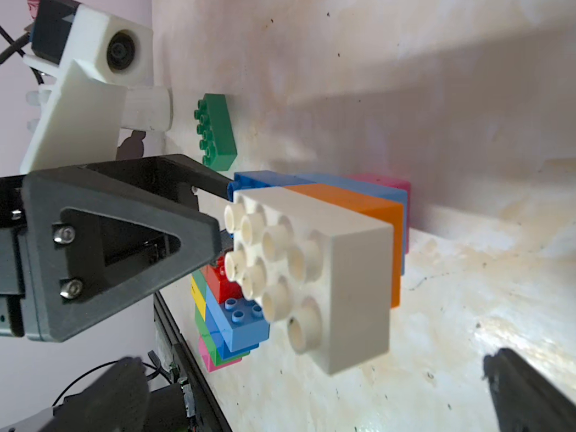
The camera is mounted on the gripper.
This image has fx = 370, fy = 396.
Prompt: Sliding the green brick at (211, 114) straight sideways in the image until it meets the white studded plastic brick at (313, 265), which direction would it travel: right or left?
Response: right

Prompt: From the camera's view, would pushing the white studded plastic brick at (313, 265) on its left side make it slide toward the green brick at (211, 114)?
Response: no

Prompt: If this photo were flipped upside down, would the green brick at (211, 114) appear below the white studded plastic brick at (313, 265)?
Response: yes

Prompt: A time-of-flight sensor at the camera times light round trips. Which gives the longer round trip: the white studded plastic brick at (313, 265) or the green brick at (211, 114)?
Response: the green brick

